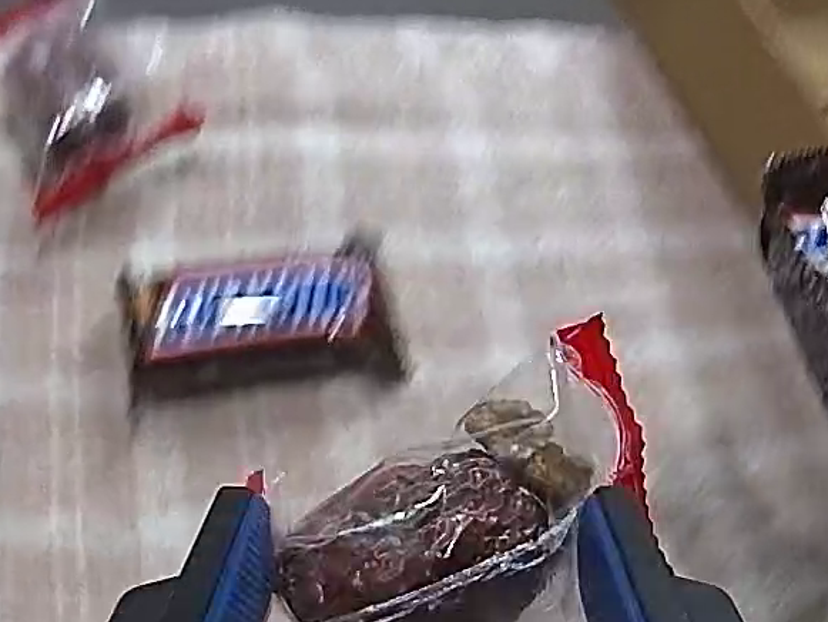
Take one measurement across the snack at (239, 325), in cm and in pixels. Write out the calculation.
True span ≈ 6.9 cm
Edges: (128, 341), (388, 305)
Apparent span = sqrt((388 - 128)^2 + (341 - 305)^2) = 262 px
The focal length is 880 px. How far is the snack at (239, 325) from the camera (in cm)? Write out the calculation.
Depth = focal length * true span / apparent span = 880 * 6.9 / 262 = 23.2 cm
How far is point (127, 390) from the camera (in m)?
0.21
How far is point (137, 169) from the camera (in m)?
0.25
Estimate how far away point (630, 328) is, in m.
0.26
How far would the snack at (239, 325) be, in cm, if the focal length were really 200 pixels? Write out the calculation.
Depth = focal length * true span / apparent span = 200 * 6.9 / 262 = 5.3 cm
